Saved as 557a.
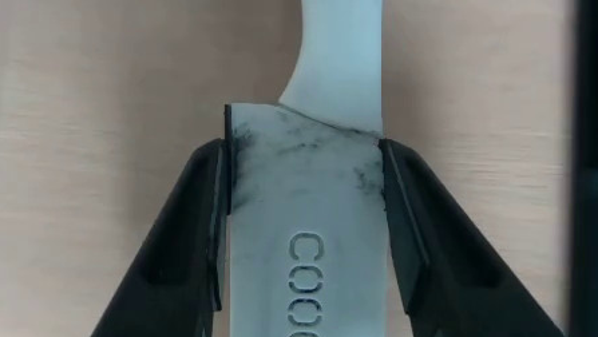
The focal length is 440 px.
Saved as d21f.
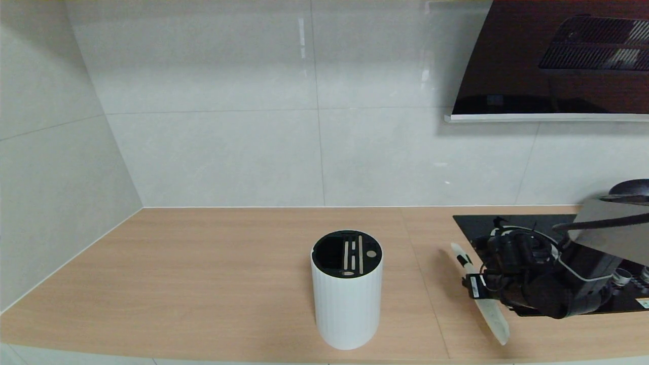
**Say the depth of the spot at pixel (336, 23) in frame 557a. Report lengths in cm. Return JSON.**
{"result_cm": 12.7}

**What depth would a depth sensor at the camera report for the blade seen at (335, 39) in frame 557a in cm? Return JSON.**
{"result_cm": 12.7}

